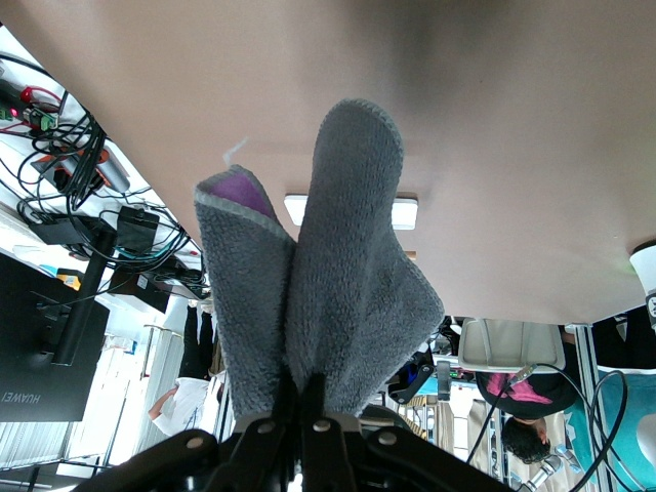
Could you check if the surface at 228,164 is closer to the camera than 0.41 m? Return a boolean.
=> false
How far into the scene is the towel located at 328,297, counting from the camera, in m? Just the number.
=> 0.161
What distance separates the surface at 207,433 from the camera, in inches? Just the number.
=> 4.5
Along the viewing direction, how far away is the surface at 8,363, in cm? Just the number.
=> 80.0
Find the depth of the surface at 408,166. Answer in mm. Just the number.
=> 563
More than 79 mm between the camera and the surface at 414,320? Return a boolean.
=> true
